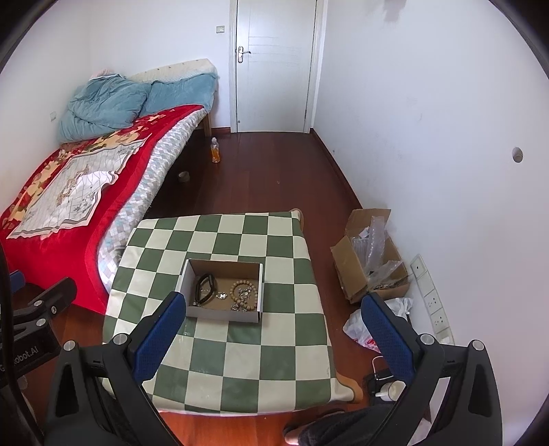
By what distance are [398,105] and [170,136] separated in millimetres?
1321

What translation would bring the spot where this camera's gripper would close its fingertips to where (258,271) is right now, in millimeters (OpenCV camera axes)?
(-35, 58, 381)

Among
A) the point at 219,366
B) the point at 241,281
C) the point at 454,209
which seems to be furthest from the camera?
the point at 454,209

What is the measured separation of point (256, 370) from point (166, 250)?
420 millimetres

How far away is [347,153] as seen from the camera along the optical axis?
1.51 metres

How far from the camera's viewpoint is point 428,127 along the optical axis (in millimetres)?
630

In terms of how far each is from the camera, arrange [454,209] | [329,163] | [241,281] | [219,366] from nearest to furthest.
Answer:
[219,366] → [241,281] → [454,209] → [329,163]

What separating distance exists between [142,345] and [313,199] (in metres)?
1.50

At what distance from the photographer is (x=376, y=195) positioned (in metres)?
1.15

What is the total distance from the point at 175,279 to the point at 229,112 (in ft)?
7.22

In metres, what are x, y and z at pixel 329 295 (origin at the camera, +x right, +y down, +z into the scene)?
(0.281, 0.308, 0.990)

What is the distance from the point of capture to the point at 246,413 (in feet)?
1.03

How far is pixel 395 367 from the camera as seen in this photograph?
2.61 inches

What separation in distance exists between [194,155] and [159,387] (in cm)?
199.5

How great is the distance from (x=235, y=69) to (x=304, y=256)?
7.115 feet

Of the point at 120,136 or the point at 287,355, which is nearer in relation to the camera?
the point at 287,355

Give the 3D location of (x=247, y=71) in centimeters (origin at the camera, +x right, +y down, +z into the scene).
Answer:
(-26.5, -171.2, 174.7)

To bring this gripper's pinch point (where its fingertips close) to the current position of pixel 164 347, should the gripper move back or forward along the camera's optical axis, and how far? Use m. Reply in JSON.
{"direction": "back", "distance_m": 0.051}

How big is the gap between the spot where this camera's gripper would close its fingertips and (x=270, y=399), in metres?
0.37

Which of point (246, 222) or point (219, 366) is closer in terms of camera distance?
point (219, 366)

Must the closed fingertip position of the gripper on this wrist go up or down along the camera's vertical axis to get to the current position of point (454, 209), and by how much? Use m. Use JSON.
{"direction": "up", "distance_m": 0.125}

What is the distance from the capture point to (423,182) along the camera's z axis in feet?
2.39

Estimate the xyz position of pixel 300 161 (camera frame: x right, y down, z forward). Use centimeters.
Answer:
(25.3, -66.5, 187.0)

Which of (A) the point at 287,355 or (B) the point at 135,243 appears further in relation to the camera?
(B) the point at 135,243

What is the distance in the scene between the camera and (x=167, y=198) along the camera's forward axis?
1435 millimetres

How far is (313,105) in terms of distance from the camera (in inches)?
82.71

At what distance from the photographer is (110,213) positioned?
609mm
